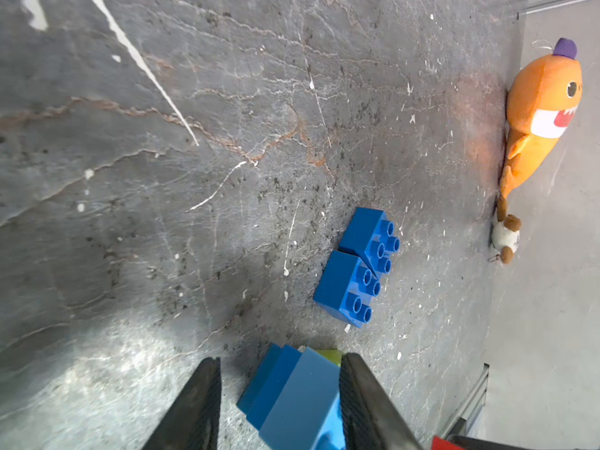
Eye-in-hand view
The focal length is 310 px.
<question>From the camera's viewpoint, would 'go left of the blue brick at x=348, y=286' be a good hint for finding the thin white scratch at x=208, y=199?
[A] no
[B] yes</question>
<answer>B</answer>
<question>After turning the image a quarter turn counterclockwise, would the thin white scratch sit below or above the blue brick at x=348, y=286?
[A] above
[B] below</question>
<answer>B</answer>
